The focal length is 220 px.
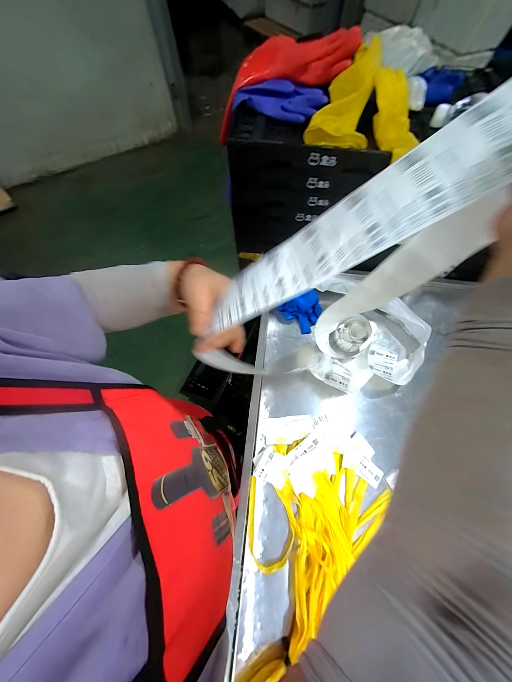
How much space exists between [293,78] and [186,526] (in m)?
0.766

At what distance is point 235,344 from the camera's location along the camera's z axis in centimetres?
28.2

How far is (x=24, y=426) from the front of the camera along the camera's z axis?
156 millimetres

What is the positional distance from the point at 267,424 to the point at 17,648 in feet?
1.461

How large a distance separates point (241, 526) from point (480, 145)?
597 mm

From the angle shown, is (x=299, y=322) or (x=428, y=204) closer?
(x=428, y=204)

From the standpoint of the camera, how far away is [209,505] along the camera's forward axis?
0.721 feet

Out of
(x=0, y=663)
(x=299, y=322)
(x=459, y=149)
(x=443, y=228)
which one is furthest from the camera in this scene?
(x=299, y=322)

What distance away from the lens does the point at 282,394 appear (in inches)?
22.21

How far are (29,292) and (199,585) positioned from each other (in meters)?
0.340

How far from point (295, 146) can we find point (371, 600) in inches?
23.26

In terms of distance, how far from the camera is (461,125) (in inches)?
5.92

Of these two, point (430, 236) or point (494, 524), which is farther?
point (430, 236)

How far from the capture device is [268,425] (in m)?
0.520

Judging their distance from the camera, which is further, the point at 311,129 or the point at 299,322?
the point at 299,322

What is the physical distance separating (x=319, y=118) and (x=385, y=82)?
0.128 m

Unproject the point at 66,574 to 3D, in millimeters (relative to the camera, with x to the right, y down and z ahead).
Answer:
(-110, 136, 125)

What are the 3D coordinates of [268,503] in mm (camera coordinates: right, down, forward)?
(27, 351, 467)

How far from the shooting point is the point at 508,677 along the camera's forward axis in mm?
90

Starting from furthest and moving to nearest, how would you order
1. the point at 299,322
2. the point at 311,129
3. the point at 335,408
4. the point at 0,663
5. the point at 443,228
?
the point at 299,322 > the point at 335,408 > the point at 311,129 > the point at 443,228 > the point at 0,663

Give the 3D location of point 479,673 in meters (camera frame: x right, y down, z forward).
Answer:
(0.097, 0.144, 0.093)

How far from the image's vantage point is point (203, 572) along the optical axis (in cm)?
17.8

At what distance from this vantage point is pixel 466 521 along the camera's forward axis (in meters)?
0.109
